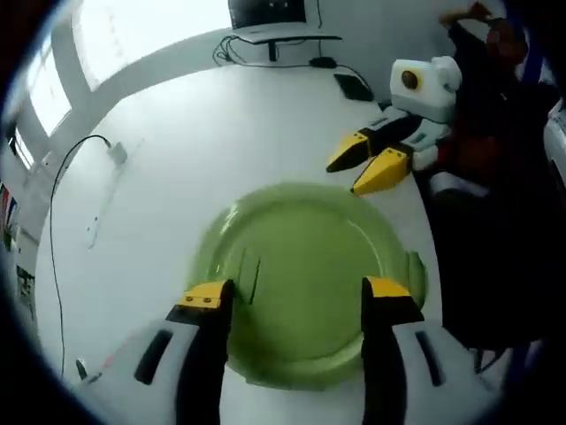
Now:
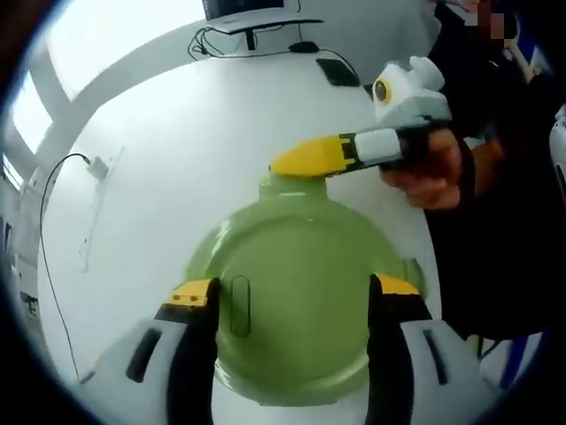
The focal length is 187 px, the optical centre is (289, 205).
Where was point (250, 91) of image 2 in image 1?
[272, 98]
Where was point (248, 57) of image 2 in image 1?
[269, 68]
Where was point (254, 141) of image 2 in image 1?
[274, 140]
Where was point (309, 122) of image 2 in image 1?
[325, 129]
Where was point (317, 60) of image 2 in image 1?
[335, 75]
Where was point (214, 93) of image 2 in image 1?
[237, 97]
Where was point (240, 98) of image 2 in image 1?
[262, 103]
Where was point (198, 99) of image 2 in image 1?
[222, 101]
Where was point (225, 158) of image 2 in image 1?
[246, 152]
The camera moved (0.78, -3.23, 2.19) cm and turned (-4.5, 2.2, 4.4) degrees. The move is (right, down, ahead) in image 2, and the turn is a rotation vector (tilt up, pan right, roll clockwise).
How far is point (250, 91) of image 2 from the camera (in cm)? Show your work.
Same point in image 1: (272, 98)
Lens distortion: too large to triangulate
Estimated depth ≈ 35.0 cm
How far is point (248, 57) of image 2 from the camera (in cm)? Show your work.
Same point in image 1: (269, 68)
Lens distortion: too large to triangulate
Estimated depth ≈ 46.9 cm
